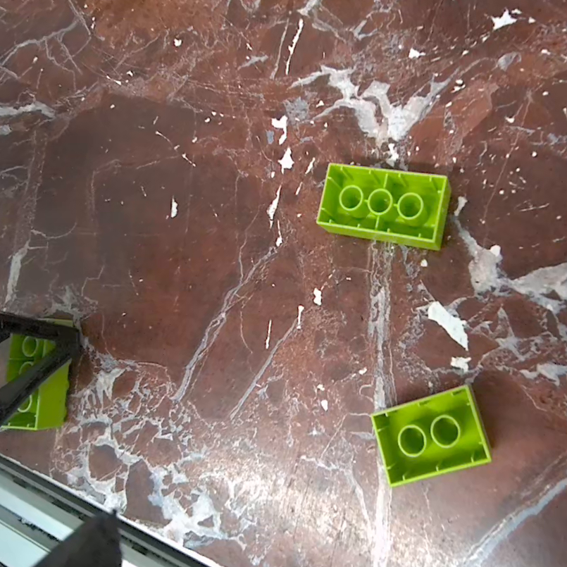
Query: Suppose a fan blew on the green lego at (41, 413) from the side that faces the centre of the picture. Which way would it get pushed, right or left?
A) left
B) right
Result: A
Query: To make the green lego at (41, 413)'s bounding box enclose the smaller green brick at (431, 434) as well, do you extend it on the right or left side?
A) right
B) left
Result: A
